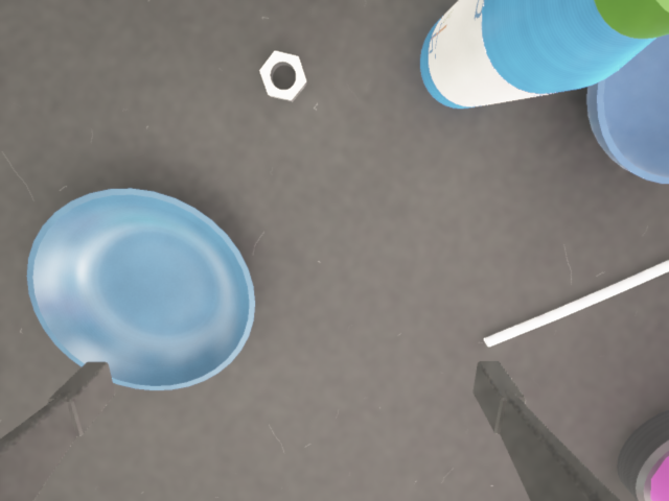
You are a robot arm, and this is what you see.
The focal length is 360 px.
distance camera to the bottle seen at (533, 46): 9.7 centimeters
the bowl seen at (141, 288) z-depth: 20.9 centimeters
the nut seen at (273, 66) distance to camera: 17.1 centimeters
